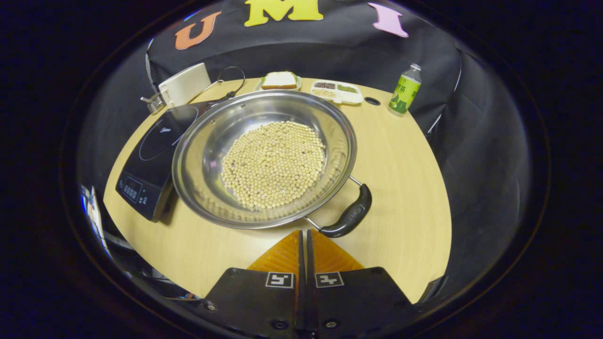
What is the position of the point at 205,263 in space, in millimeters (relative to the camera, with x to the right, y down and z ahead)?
(-148, 157, 153)

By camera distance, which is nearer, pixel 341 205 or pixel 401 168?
pixel 341 205

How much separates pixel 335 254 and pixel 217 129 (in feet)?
0.895

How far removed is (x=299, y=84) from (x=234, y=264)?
1.835 ft

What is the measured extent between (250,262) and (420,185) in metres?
0.338

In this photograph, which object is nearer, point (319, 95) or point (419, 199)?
point (419, 199)

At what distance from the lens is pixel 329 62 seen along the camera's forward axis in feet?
1.633

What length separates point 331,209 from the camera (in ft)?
0.704

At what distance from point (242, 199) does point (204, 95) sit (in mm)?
572

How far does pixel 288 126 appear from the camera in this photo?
10.10 inches

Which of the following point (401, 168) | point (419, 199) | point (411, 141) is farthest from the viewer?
point (411, 141)

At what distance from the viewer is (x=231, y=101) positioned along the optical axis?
0.224m

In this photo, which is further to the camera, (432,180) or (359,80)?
(359,80)

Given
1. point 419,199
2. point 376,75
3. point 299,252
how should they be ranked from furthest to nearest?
point 376,75
point 419,199
point 299,252

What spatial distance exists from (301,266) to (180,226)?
0.233 metres

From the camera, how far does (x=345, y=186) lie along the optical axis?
23.8 cm

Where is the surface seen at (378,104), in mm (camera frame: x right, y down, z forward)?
(251, -255, 407)

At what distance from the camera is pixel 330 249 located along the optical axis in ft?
0.349

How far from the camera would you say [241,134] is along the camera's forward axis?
0.256m

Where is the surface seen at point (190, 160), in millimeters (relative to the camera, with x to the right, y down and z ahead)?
(-175, -21, 188)

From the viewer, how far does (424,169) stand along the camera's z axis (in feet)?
0.856

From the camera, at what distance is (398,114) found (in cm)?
35.9

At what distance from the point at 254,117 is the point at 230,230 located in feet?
0.743
